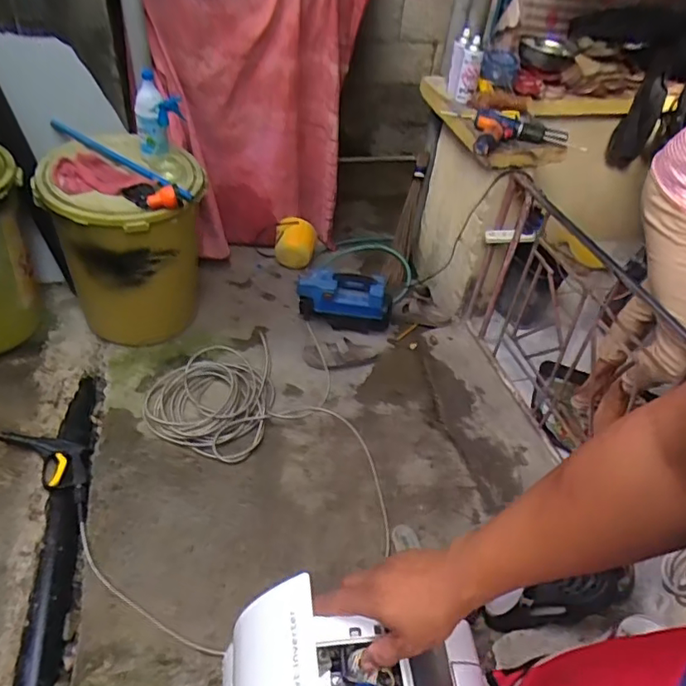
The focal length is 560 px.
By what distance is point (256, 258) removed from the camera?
7.371ft

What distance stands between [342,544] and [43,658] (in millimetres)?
688

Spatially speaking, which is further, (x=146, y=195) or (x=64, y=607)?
(x=146, y=195)

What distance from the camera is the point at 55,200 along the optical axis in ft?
4.772

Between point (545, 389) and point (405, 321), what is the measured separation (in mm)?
602

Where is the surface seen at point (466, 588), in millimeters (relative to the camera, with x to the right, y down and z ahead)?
(108, 215, 486)

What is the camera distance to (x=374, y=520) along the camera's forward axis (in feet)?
4.799

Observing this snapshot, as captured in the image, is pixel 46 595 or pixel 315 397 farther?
pixel 315 397

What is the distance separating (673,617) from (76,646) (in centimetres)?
123.9

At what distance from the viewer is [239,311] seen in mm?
2016

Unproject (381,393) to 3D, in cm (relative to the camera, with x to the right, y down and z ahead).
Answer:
(12.4, 16.2, 179.2)

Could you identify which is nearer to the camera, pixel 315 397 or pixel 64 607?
pixel 64 607

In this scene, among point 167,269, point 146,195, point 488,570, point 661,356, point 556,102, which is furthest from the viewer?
point 556,102

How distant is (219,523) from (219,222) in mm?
1156

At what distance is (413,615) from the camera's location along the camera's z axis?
0.506 meters

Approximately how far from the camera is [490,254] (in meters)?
1.814

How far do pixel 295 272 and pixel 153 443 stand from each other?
3.049 feet

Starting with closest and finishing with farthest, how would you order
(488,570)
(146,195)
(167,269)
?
(488,570) < (146,195) < (167,269)

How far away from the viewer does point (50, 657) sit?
3.867 feet

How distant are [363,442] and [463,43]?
122.6cm

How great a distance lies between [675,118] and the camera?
174.9cm

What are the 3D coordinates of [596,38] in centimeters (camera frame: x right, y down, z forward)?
(81.5, -97.7, 178.1)

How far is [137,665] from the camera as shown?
116.8 centimetres
